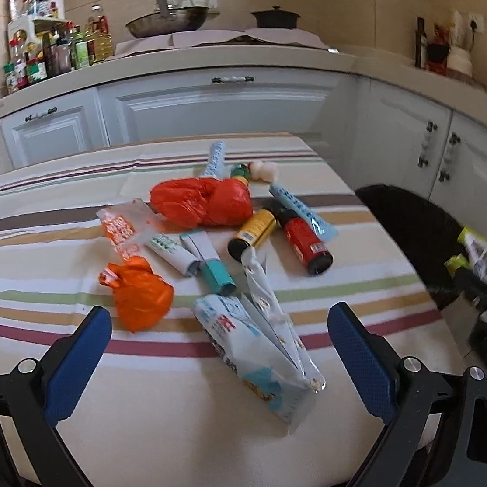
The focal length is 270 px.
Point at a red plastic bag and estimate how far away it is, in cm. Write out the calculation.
Location: (189, 202)
Edges: (152, 205), (250, 200)
Size in the image = sqrt((250 - 152)^2 + (205 - 200)^2) = 98 px
Actual size ≈ 9.4 cm
Distance = focal length * actual size / size in the image = 270 * 9.4 / 98 = 25.9 cm
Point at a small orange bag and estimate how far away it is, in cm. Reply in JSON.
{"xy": [143, 296], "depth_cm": 16.1}
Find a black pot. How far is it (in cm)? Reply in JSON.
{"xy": [272, 18], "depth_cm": 74.8}
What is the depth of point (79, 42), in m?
0.702
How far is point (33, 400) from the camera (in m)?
0.049
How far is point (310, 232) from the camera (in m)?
0.218
